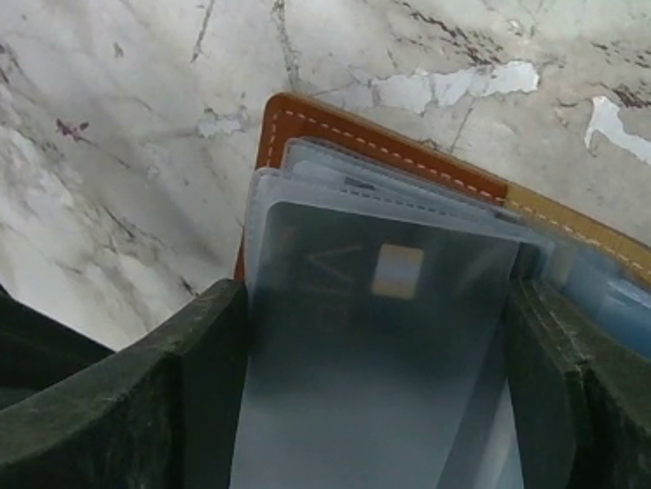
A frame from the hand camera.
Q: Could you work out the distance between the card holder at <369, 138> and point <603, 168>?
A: 51 millimeters
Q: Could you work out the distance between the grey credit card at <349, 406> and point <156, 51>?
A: 101 millimeters
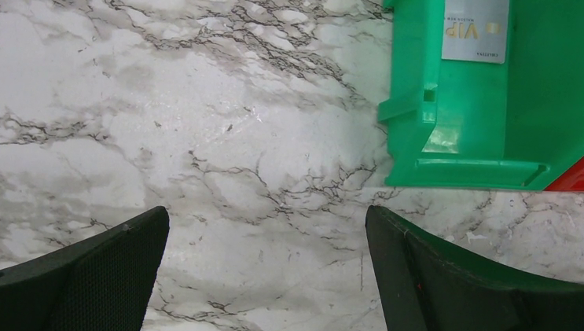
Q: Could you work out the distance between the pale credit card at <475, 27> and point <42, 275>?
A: 317 millimeters
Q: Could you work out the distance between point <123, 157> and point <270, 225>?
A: 126 millimeters
